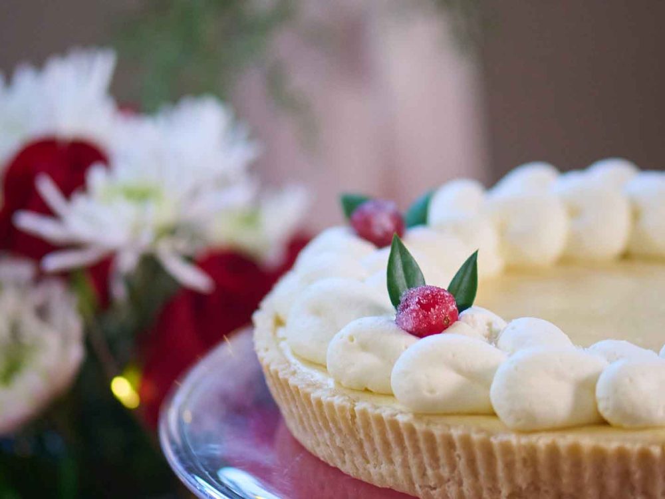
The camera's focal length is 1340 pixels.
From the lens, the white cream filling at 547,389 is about 0.31 m away.
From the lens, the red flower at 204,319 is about 0.47 m away.
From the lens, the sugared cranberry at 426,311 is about 0.33 m away.
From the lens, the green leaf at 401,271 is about 0.34 m away.
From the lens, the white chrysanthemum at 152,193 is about 0.44 m away.
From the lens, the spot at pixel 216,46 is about 0.55 m away.
